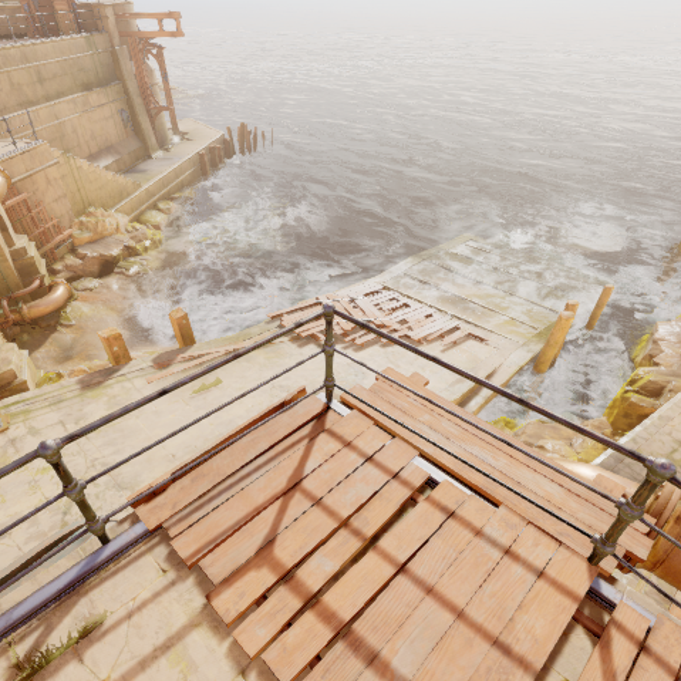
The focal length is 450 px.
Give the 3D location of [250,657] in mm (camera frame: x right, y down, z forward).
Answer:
(-483, 1711, 2288)

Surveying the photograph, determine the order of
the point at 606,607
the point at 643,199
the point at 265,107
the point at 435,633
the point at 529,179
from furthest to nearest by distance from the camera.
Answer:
the point at 265,107
the point at 529,179
the point at 643,199
the point at 606,607
the point at 435,633

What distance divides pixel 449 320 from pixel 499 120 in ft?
127

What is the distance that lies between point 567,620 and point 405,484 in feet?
4.03

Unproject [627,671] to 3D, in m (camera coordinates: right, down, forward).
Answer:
(1.50, 1.74, 2.28)

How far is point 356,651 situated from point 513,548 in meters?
1.20

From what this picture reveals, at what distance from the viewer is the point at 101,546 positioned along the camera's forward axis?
9.20 feet

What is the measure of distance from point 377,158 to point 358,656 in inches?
1466

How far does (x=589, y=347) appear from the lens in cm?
1670

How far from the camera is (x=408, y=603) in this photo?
2.54 m

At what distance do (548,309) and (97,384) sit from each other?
14.9 meters

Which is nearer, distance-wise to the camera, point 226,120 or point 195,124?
point 195,124

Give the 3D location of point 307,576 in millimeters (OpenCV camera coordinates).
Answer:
(-202, 1450, 2659)

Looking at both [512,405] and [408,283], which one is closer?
[512,405]

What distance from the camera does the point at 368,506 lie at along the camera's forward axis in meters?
3.07

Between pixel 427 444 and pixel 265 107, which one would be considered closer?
pixel 427 444

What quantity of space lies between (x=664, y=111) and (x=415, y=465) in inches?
2377

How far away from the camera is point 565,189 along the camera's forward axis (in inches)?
1194

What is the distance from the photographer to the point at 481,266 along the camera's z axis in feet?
65.5

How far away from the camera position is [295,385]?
37.3ft

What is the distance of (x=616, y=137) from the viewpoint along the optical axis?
40.9 meters

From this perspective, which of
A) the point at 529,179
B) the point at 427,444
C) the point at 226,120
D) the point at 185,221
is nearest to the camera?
the point at 427,444

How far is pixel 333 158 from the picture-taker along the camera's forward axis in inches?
1424
